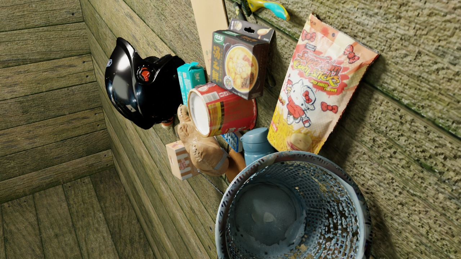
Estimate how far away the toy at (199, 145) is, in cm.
84.3
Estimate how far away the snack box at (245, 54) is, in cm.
62.1
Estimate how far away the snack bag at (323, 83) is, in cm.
50.1
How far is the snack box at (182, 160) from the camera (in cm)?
94.5
